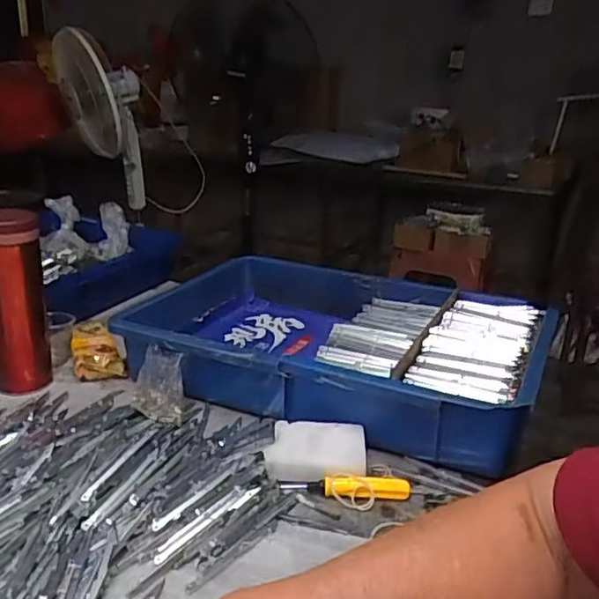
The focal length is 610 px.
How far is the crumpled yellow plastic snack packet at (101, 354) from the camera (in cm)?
72.2
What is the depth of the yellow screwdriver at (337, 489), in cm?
50.7
